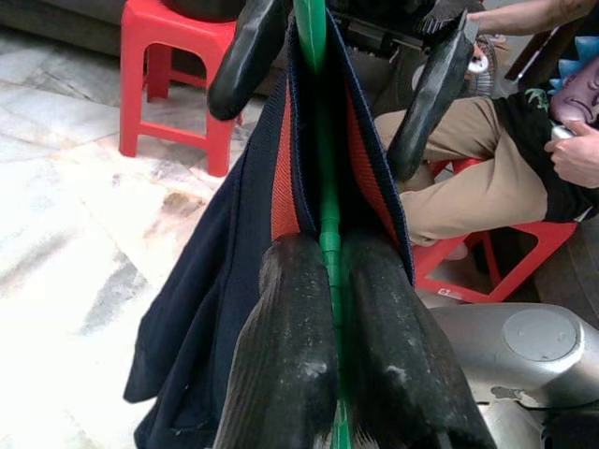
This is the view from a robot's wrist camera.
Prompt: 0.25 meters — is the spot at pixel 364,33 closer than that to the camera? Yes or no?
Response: Yes.

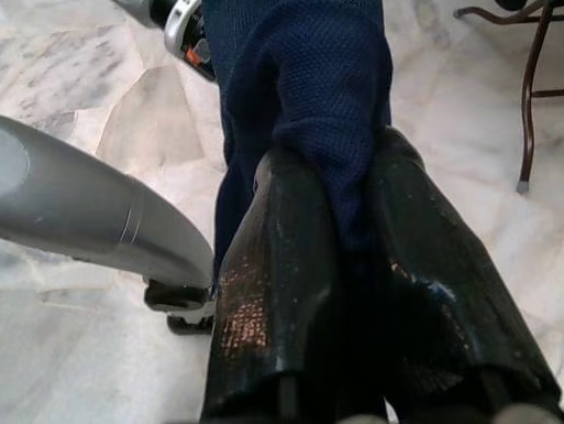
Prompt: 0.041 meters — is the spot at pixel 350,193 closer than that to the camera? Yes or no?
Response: No.

